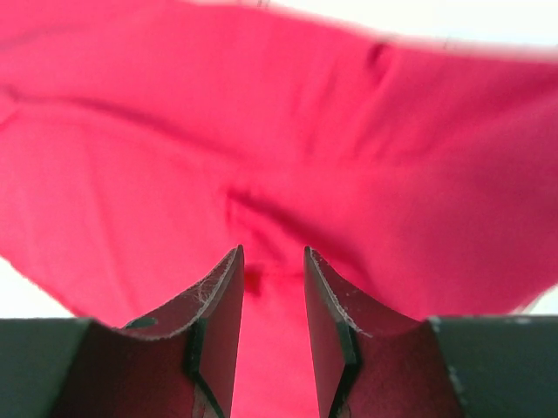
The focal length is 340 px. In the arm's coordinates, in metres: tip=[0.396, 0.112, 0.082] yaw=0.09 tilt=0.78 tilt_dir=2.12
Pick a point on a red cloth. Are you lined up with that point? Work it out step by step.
Red cloth: pixel (175, 132)
Spot straight below the gripper: (317, 225)
Offset right in the picture: about -0.105 m
Offset up in the picture: about 0.058 m
Picture right, in the arm's axes = (cos(yaw), sin(yaw)) = (cos(0.09), sin(0.09)) = (0.996, 0.090)
Picture up, in the arm's axes = (-sin(yaw), cos(yaw)) = (-0.090, 0.996)
Move = offset right * picture right + offset up * picture up = -0.105 * (0.996, 0.090) + 0.058 * (-0.090, 0.996) = (-0.110, 0.048) m
New position = tip + move = (0.396, 0.112) + (-0.110, 0.048) = (0.286, 0.160) m
Length of the move = sqrt((-0.110)^2 + 0.048^2) = 0.120 m
Lined up (within 0.02 m)? 0.120 >= 0.02, so no
